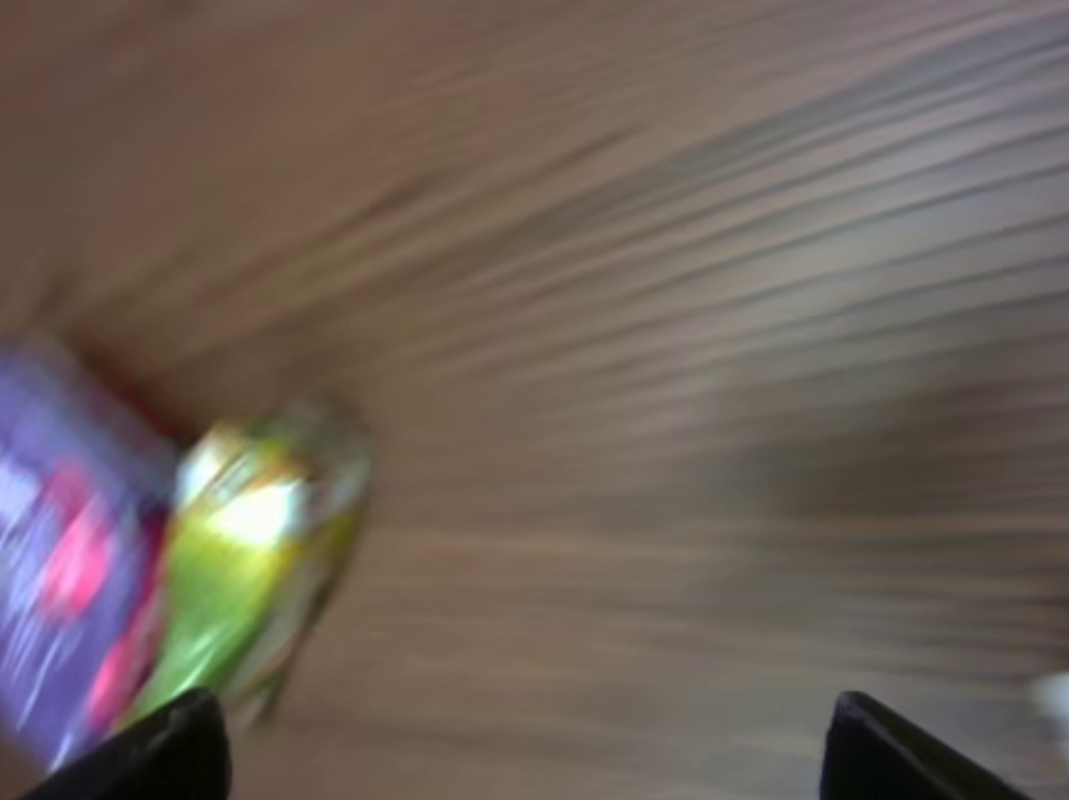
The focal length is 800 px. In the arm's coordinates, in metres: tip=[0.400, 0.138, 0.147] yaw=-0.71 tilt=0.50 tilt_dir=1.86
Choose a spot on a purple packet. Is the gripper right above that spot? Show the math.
Purple packet: at (30, 618)
Spot straight below the gripper: (746, 478)
Error right in the image ≈ -0.245 m
Error up in the image ≈ -0.064 m
Image right, in the arm's axes = (cos(yaw), sin(yaw)) = (cos(-0.71), sin(-0.71)) = (0.758, -0.652)
Image up, in the arm's axes = (-sin(yaw), cos(yaw)) = (0.652, 0.758)
Move = error right × image right + error up × image up = -0.245 × (0.758, -0.652) + (-0.064) × (0.652, 0.758) = (-0.227, 0.111) m
New position = tip + move = (0.400, 0.138) + (-0.227, 0.111) = (0.173, 0.249) m
Length of the move = √((-0.227)² + 0.111²) = 0.253 m
Lined up (within 0.02 m)? 0.253 ≥ 0.02, so no
